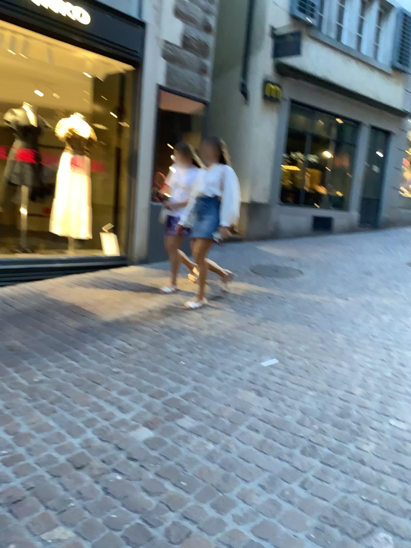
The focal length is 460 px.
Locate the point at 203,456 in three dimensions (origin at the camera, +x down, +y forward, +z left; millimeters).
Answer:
(821, 1992, 6)

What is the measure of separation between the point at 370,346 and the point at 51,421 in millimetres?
2209

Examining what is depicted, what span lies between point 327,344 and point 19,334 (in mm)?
2285

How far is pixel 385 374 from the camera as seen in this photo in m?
2.83

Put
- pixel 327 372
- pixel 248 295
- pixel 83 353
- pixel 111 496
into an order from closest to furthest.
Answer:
pixel 111 496 → pixel 327 372 → pixel 83 353 → pixel 248 295

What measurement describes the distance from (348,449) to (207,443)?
64 centimetres

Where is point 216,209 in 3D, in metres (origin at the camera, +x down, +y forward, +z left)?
(-0.54, 4.23, -0.11)

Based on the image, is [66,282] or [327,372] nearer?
[327,372]

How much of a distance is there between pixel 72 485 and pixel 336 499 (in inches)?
40.1

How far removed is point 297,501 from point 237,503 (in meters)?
0.23

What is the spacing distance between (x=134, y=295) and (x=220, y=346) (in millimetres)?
1500

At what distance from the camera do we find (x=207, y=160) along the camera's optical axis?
4340mm

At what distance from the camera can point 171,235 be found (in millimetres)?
4828

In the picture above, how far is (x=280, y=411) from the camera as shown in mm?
2385

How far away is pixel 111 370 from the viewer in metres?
2.84

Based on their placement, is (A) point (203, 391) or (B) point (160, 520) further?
(A) point (203, 391)

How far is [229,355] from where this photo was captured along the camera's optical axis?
3098 millimetres

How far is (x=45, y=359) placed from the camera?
117 inches

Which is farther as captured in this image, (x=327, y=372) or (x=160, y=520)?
(x=327, y=372)

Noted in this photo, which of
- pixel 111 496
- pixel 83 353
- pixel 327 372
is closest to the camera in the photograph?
pixel 111 496

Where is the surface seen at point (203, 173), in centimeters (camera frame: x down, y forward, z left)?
(-89, 430, 1)

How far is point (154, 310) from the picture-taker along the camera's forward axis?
4.03 metres

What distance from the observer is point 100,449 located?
2027 millimetres
